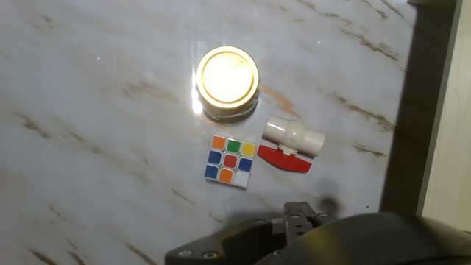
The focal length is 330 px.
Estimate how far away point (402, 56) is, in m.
0.47
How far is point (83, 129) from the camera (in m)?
0.45
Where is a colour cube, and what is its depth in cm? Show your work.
Position in the image: (228, 170)
Edges: (208, 156), (251, 166)
Size in the image = √((251 − 208)² + (166 − 156)²) = 44 px
True size ≈ 5.4 cm
Distance = focal length × true size / size in the image = 330 × 5.4 / 44 = 40.5 cm
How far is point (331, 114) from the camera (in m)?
0.46
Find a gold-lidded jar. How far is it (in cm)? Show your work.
Position in the image: (228, 77)
Edges: (196, 83), (258, 83)
Size in the image = 258 − 196 = 62 px
True size ≈ 6.9 cm
Distance = focal length × true size / size in the image = 330 × 6.9 / 62 = 36.7 cm
